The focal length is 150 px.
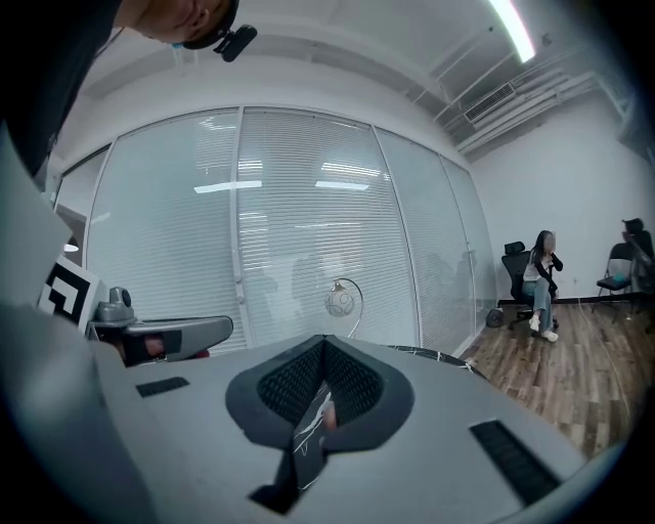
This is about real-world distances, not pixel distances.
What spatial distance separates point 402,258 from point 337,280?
0.61m

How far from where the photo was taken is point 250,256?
71.3 cm

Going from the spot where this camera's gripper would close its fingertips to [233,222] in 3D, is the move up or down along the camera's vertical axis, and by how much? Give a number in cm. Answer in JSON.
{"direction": "up", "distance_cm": 24.3}

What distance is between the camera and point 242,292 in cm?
66.5

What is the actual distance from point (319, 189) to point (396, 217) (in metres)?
0.59

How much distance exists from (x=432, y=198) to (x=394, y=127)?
0.84 metres

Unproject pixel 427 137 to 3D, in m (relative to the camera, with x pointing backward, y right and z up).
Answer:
(-1.436, 1.269, 1.556)

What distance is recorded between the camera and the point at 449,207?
1364 millimetres

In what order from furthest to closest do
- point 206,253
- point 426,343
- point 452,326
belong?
point 452,326, point 426,343, point 206,253

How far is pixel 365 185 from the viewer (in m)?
1.00

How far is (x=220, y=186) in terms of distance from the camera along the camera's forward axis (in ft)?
2.25

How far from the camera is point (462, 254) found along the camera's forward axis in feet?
4.39

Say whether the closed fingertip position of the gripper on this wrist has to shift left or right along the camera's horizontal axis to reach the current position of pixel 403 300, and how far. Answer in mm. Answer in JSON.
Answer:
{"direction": "right", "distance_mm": 541}

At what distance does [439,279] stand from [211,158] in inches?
73.55

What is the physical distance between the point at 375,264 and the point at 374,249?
0.10 meters

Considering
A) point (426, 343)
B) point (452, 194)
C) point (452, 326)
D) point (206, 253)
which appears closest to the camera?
point (206, 253)

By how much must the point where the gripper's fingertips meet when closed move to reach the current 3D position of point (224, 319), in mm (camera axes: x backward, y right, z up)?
(-25, -95, -6)

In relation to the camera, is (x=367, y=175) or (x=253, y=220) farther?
(x=367, y=175)

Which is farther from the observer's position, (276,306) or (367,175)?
(367,175)

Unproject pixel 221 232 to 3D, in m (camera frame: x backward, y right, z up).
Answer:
(-0.670, -0.520, 0.137)

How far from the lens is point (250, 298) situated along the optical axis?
68.6cm

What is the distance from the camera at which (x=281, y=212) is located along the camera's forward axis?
79.5cm

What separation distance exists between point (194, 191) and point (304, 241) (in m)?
0.67

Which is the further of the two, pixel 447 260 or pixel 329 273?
pixel 447 260

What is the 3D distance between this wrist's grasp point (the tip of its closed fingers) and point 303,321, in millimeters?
714

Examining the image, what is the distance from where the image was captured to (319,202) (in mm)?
875

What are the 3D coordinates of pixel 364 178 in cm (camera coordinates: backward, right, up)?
(-101.1, 27.1, 58.6)
